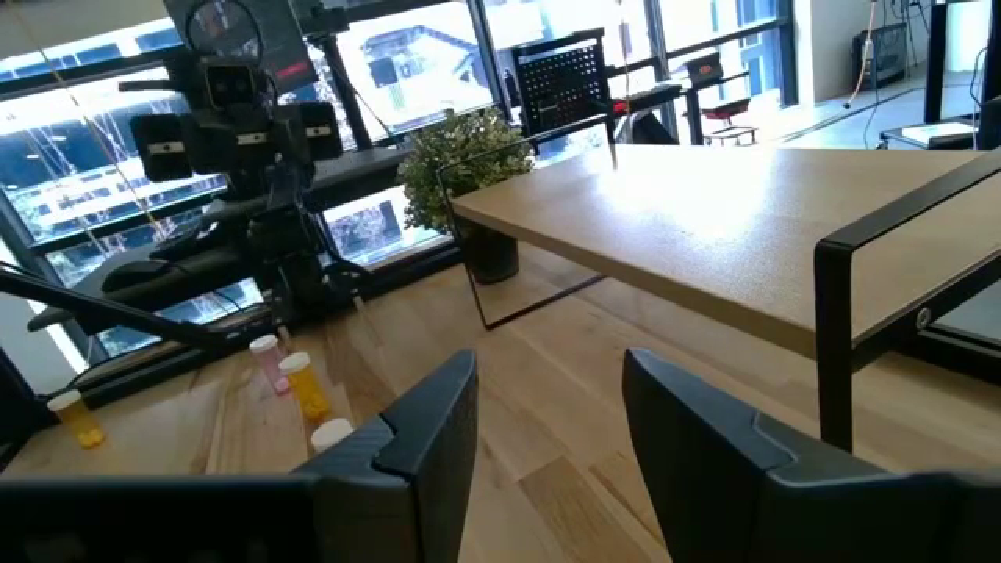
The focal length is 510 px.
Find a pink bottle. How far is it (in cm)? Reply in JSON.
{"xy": [266, 349], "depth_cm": 56.7}
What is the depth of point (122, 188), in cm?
235.9
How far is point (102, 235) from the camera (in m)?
2.38
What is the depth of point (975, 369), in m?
0.33
